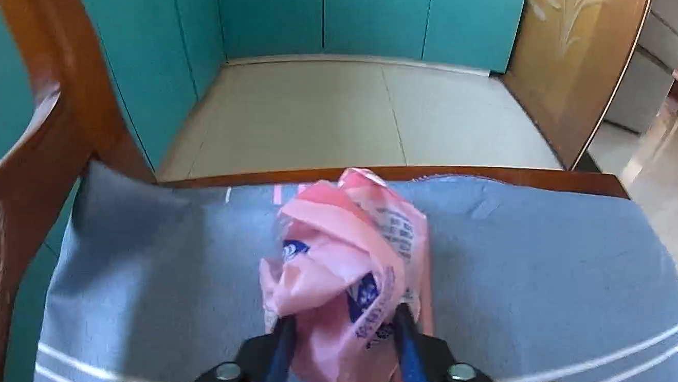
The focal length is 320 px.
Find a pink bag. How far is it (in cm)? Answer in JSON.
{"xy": [354, 241], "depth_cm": 10.2}
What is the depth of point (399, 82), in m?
1.108
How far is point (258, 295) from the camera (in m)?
0.139
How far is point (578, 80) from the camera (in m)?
0.735
